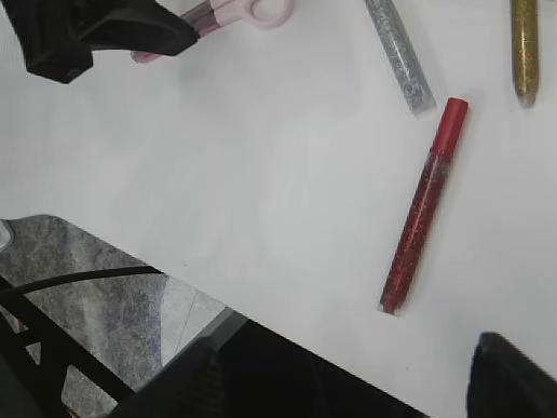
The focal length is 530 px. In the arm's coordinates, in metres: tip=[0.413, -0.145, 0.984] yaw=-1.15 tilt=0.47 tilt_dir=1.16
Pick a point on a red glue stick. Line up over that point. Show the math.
Red glue stick: pixel (422, 205)
Where the gripper would land: (446, 253)
Gap right in the image ≈ -0.012 m
Gap up in the image ≈ 0.029 m
Image right, in the arm's axes = (cos(yaw), sin(yaw)) = (cos(-1.15), sin(-1.15)) = (0.408, -0.913)
Image up, in the arm's axes = (-sin(yaw), cos(yaw)) = (0.913, 0.408)
Move = gap right × image right + gap up × image up = -0.012 × (0.408, -0.913) + 0.029 × (0.913, 0.408) = (0.022, 0.023) m
Target = tip + move = (0.413, -0.145) + (0.022, 0.023) = (0.435, -0.122) m
Distance to move = √(0.022² + 0.023²) = 0.032 m
Already lined up (within 0.02 m)? 0.032 ≥ 0.02, so no
